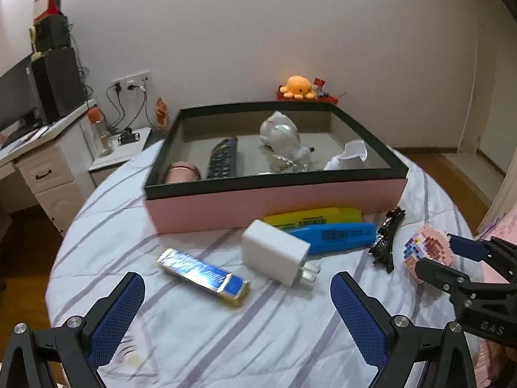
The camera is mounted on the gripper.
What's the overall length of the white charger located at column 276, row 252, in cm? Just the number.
6.7
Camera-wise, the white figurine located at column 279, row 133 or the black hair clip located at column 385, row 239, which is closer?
black hair clip
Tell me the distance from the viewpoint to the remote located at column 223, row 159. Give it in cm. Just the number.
27.9
